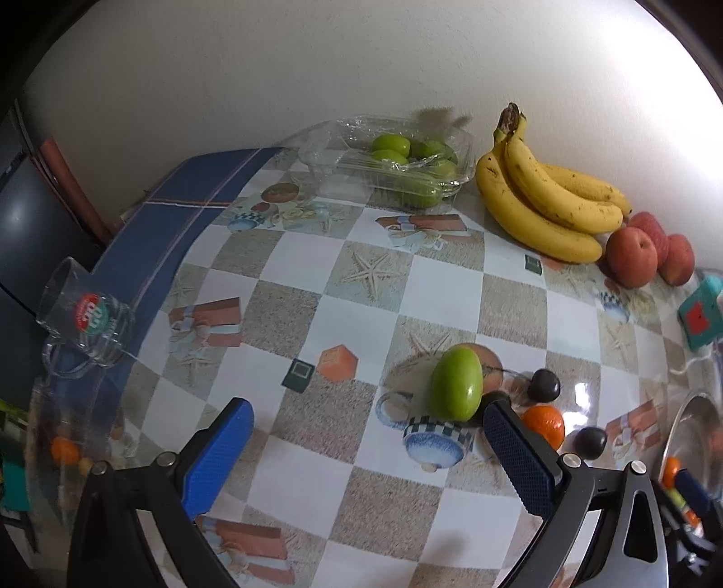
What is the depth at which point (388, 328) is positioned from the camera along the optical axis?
22.2cm

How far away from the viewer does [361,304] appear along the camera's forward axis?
0.23m

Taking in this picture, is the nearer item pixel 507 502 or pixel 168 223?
pixel 507 502

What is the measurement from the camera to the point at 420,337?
8.52 inches

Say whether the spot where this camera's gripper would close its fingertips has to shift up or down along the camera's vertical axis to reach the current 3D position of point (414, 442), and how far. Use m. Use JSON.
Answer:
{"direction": "down", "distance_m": 0.053}

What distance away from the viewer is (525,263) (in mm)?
242

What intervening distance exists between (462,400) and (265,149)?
0.47m

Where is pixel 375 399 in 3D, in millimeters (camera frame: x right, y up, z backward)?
(7, -59, -198)

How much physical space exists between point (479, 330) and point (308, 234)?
7.35 inches

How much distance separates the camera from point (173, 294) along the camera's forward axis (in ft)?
0.83

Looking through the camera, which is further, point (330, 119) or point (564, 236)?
point (330, 119)

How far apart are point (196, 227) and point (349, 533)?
0.38 m

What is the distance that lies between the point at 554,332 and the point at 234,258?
0.32 meters

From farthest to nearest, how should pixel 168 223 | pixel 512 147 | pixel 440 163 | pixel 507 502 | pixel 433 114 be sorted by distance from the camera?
1. pixel 168 223
2. pixel 433 114
3. pixel 440 163
4. pixel 512 147
5. pixel 507 502

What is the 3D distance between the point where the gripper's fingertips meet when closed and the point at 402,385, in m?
0.08

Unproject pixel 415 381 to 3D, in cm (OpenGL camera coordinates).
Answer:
(3.7, -4.7, -20.2)

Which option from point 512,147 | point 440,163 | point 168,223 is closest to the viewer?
point 512,147

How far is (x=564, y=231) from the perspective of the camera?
0.731ft

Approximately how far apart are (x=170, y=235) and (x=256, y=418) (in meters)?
0.29

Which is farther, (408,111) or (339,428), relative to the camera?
(408,111)

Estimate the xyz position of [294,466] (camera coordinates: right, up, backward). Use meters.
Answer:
(-0.052, -0.107, -0.177)

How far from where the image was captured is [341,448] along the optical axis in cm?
18.2

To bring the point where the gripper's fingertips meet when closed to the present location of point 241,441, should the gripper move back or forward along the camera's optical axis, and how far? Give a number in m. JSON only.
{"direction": "back", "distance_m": 0.038}

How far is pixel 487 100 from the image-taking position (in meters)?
0.24

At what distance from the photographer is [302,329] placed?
8.89 inches

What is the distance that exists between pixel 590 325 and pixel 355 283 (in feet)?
0.77

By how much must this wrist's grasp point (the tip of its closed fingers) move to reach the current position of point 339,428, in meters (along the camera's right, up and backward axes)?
(-0.019, -0.045, -0.059)
